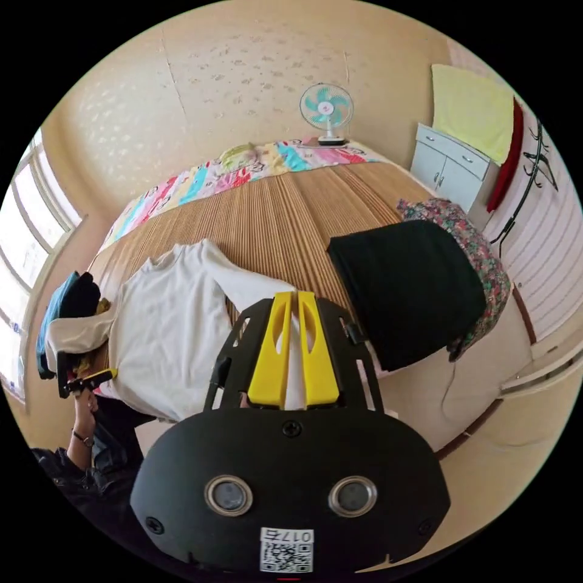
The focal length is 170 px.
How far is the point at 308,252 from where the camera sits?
46.5cm

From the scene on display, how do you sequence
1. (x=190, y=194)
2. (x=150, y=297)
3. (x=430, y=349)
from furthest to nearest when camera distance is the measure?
(x=190, y=194)
(x=150, y=297)
(x=430, y=349)

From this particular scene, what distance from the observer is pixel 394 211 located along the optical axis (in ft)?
1.674

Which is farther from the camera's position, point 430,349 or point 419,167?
point 419,167

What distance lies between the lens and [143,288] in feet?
1.527

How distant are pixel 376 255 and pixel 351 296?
0.120m

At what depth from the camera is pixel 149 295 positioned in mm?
447

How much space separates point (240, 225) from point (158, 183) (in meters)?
1.512

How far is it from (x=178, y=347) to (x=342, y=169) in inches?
40.32

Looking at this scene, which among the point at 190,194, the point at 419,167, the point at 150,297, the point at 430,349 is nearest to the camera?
the point at 430,349

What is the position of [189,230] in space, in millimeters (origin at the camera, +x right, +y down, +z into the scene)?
(-434, -287, 624)

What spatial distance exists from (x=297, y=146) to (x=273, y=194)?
83.6 centimetres

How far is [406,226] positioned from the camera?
38.0 cm

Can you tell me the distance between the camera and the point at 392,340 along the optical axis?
295 mm

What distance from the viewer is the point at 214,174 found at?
3.151ft

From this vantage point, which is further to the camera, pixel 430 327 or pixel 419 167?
pixel 419 167

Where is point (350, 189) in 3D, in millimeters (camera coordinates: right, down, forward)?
(250, -450, 606)

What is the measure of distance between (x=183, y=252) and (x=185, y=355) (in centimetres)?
36.1

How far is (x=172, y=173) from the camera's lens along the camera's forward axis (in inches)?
44.13

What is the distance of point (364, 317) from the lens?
325mm

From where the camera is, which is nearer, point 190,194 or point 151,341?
point 151,341

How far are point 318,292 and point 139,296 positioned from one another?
589 mm

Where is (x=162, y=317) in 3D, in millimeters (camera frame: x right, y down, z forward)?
(-363, 57, 403)
